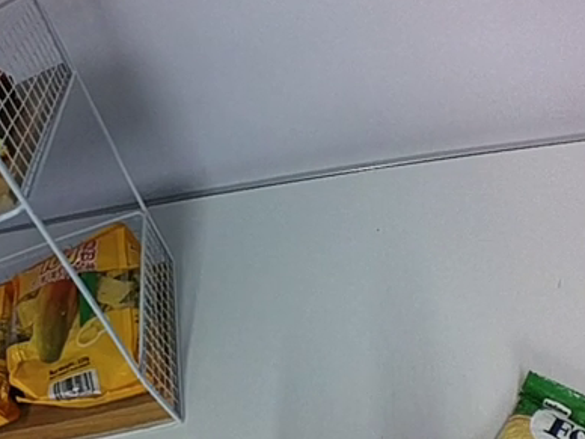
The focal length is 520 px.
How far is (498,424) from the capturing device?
0.351 m

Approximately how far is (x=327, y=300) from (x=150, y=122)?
1.017ft

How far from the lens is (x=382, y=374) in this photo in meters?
0.405

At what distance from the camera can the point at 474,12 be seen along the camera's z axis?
50.1cm

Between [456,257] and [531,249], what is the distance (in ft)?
0.248

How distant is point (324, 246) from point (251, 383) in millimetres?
164

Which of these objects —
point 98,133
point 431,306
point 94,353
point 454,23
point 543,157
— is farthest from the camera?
point 98,133

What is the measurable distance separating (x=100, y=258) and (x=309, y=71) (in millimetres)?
299

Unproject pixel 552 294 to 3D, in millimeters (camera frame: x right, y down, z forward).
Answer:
(233, 62, 421)

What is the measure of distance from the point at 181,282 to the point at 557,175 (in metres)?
0.427

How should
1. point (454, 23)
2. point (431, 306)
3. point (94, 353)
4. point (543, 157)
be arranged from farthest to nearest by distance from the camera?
point (543, 157)
point (454, 23)
point (431, 306)
point (94, 353)

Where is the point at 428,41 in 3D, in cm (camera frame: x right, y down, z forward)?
(15.0, -19.0, 52.7)

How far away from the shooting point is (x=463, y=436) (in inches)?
13.79

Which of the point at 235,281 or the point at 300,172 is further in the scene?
the point at 300,172

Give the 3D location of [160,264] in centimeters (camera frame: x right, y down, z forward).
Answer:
(-13.3, 4.6, 51.1)

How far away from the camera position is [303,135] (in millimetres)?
614

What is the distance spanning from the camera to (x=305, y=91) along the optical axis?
0.574 metres

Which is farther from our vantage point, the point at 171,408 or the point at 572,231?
the point at 572,231

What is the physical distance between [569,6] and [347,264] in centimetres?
37.5

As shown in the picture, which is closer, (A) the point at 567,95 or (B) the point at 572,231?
(B) the point at 572,231

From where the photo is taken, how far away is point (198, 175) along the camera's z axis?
658 mm

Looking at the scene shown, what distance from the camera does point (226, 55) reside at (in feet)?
1.787

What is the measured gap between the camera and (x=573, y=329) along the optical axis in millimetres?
391
